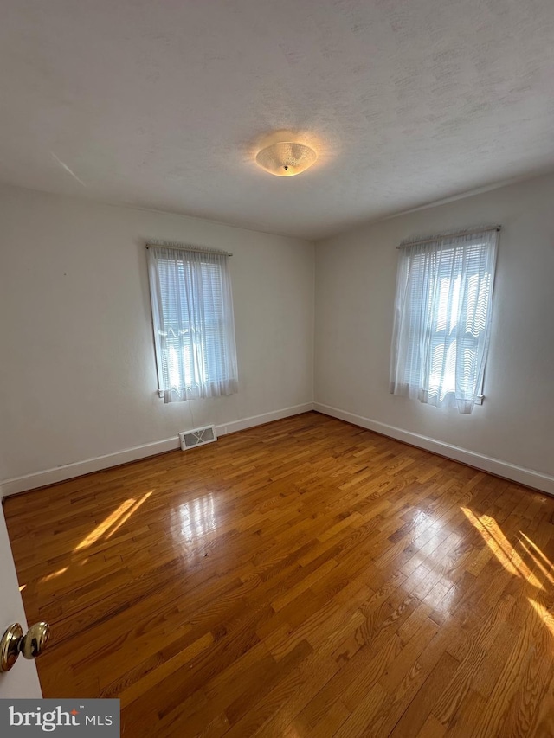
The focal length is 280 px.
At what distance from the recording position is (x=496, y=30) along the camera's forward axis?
103cm

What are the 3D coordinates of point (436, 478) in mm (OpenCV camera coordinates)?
(1432, 978, 2545)

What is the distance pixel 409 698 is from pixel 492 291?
267cm

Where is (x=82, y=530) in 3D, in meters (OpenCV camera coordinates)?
(-1.36, 1.13, 1.98)

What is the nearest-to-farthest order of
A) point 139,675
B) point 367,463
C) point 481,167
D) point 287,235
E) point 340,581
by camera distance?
point 139,675 → point 340,581 → point 481,167 → point 367,463 → point 287,235

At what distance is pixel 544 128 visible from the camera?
5.18 feet

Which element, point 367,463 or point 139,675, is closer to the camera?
point 139,675

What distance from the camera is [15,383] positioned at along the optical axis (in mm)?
2318

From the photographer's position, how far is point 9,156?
1753mm

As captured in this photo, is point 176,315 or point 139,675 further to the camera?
point 176,315

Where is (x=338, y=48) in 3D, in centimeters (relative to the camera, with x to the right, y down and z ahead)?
(24, -124, 109)

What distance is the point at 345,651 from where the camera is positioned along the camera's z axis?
1.24m

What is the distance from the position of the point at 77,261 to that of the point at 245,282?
1.67m

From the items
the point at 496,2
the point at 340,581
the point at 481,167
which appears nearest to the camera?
the point at 496,2

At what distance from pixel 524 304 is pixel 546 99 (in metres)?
1.39

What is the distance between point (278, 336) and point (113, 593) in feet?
9.81

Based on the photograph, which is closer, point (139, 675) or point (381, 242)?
point (139, 675)

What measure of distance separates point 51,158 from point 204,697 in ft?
9.64

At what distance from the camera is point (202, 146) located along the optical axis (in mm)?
1699

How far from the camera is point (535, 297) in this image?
2.23 m

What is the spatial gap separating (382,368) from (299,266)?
1.78 metres

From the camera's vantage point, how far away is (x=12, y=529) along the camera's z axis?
197 cm

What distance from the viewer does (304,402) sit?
4344mm
